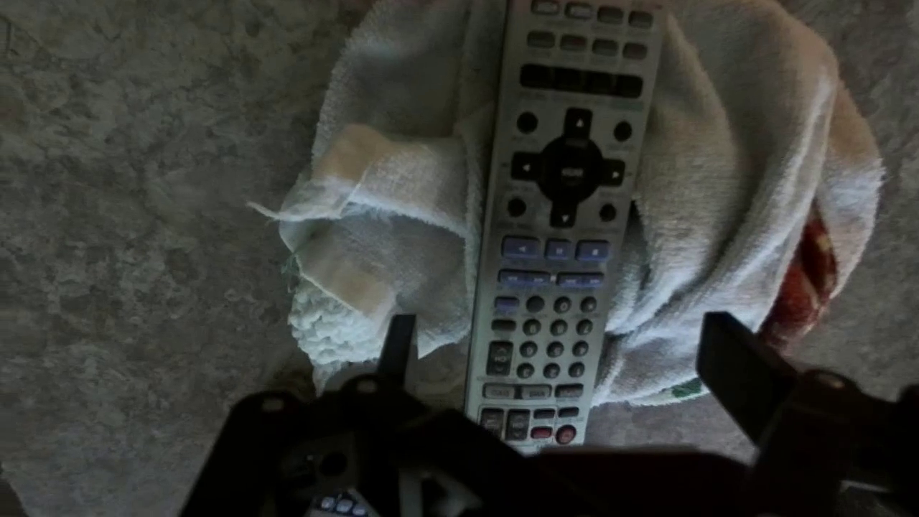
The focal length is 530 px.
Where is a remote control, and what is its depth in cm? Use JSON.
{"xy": [582, 45], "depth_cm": 16.1}
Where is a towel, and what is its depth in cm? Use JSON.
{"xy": [761, 169], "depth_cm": 18.3}
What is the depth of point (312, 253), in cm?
18.7
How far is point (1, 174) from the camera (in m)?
0.20
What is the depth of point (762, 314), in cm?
20.2
